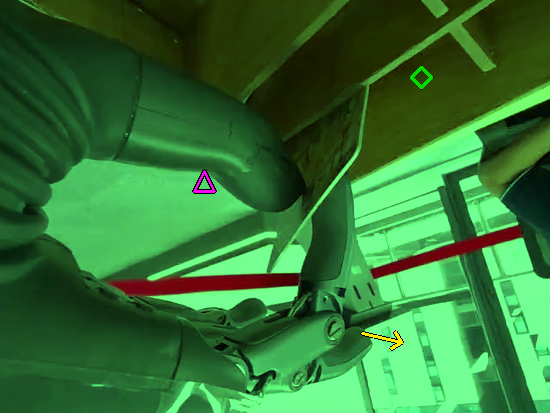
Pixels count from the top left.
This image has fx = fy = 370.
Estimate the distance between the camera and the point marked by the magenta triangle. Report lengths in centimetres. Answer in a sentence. The depth of the point marked by the magenta triangle is 279 cm.
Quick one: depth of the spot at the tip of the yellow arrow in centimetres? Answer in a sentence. The scene depth at the spot at the tip of the yellow arrow is 337 cm.
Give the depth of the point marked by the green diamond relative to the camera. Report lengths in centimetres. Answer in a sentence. The distance from the camera to the point marked by the green diamond is 12 cm.
